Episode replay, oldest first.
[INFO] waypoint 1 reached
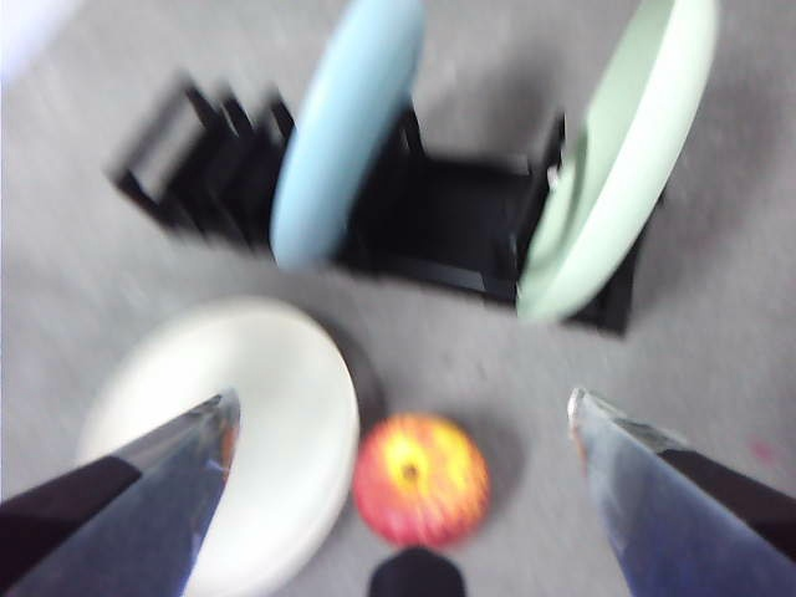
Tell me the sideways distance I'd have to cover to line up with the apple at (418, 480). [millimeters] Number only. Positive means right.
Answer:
6
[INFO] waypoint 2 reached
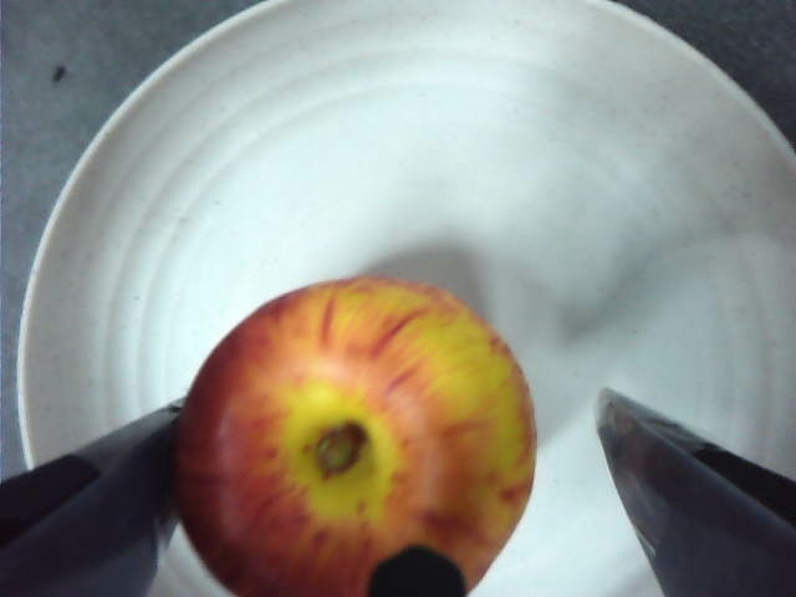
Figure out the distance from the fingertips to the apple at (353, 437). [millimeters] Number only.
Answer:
41
